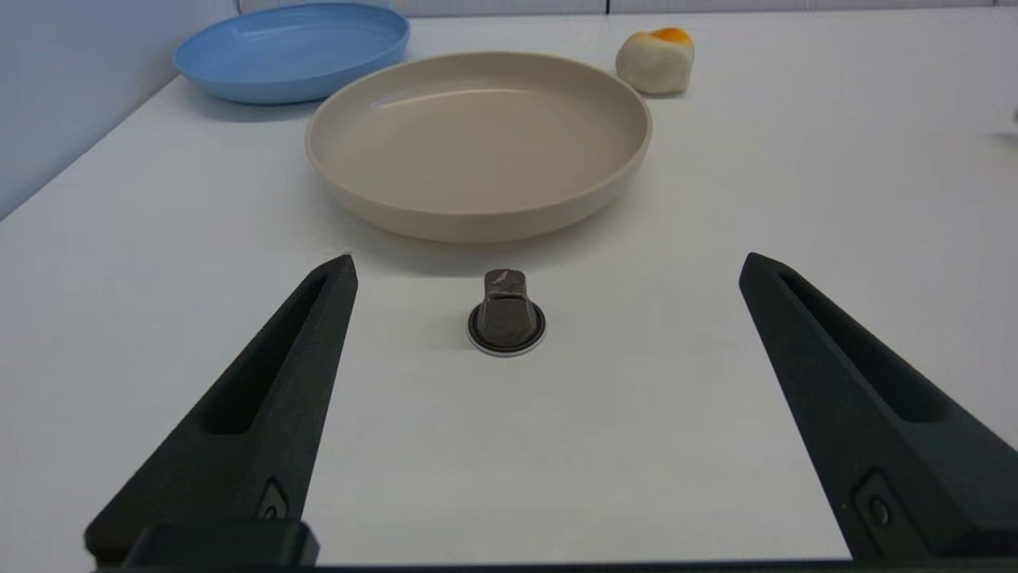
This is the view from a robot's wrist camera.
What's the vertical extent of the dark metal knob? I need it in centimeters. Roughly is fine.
3 cm.

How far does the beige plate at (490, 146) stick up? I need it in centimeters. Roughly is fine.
3 cm.

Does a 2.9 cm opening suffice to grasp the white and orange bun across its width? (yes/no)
No.

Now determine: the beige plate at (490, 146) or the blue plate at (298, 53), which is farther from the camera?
The blue plate.

